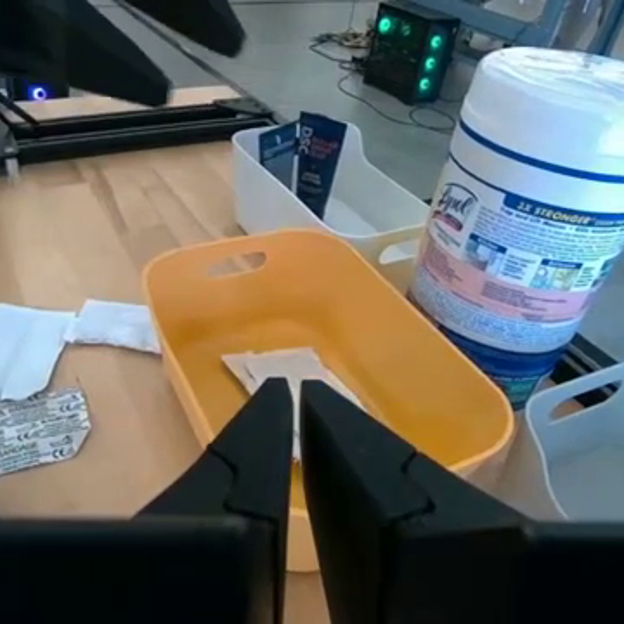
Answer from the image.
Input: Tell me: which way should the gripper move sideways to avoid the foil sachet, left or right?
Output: right
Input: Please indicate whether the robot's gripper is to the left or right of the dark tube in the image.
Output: left
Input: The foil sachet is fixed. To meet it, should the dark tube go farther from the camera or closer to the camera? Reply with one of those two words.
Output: closer
